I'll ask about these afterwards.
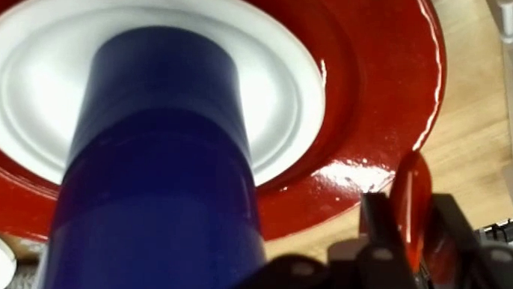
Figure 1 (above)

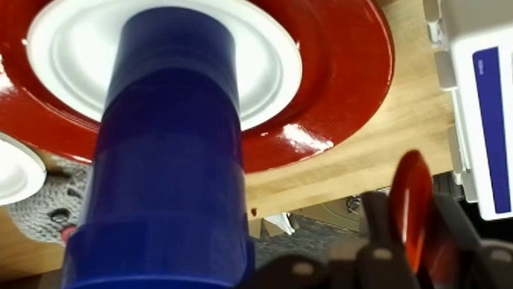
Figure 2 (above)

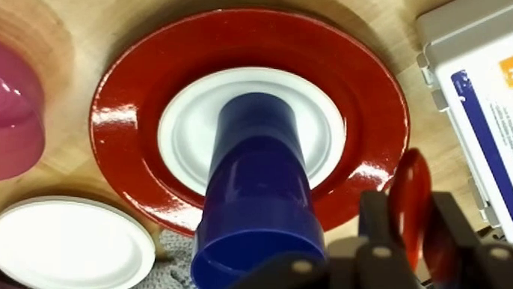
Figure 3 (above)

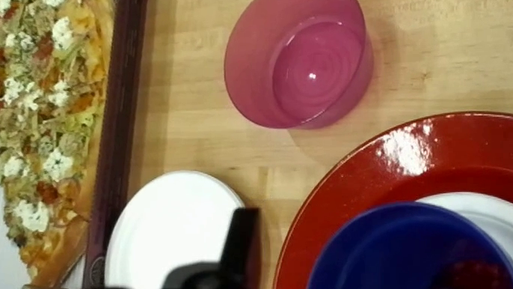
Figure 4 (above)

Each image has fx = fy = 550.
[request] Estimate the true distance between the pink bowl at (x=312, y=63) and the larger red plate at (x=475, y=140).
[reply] roughly 15.4 centimeters
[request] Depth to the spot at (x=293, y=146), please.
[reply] roughly 44.0 centimeters
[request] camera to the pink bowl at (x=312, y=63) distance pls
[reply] roughly 44.2 centimeters
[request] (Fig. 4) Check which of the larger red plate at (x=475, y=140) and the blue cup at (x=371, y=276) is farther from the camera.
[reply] the larger red plate
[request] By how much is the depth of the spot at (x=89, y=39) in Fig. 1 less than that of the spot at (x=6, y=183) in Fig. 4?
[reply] 39.9 centimeters
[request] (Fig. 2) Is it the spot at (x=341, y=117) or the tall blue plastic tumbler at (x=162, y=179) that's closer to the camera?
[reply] the tall blue plastic tumbler at (x=162, y=179)
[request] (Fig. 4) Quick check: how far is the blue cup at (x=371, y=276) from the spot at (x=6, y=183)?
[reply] roughly 49.3 centimeters
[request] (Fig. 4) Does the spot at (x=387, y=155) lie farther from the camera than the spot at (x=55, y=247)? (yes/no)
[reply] no
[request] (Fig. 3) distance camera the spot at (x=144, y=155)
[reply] roughly 46.2 centimeters
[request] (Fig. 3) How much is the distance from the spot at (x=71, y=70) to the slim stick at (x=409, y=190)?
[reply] roughly 33.6 centimeters
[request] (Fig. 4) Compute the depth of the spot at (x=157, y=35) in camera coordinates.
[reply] roughly 56.6 centimeters
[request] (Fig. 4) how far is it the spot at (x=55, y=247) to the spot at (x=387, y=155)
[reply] roughly 34.7 centimeters
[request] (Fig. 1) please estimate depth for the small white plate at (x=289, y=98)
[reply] roughly 25.3 centimeters
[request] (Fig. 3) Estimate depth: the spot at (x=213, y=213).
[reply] roughly 34.8 centimeters
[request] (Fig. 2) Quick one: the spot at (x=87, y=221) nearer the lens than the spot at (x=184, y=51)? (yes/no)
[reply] yes
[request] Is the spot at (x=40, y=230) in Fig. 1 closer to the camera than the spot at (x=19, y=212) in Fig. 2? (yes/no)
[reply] yes
